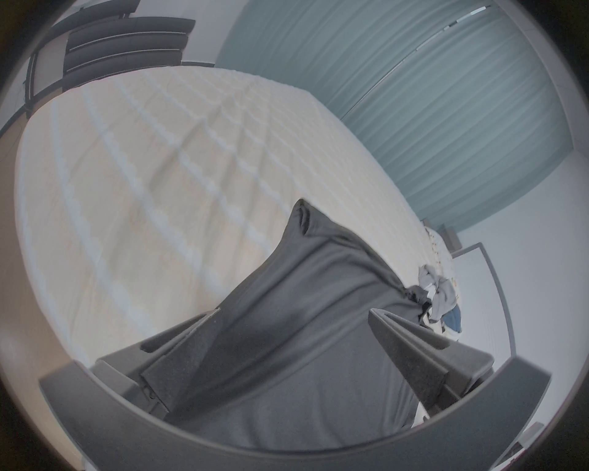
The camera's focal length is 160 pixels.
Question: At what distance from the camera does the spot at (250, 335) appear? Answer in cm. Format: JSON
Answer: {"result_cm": 13.6}

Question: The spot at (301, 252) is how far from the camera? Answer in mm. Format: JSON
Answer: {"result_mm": 217}

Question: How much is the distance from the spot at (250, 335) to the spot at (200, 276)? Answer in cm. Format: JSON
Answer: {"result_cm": 7.5}

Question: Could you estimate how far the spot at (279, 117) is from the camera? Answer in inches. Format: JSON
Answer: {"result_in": 15.4}

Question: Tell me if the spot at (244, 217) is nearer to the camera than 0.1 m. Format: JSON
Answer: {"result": false}

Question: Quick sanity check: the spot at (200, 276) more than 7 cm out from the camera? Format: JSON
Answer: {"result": true}

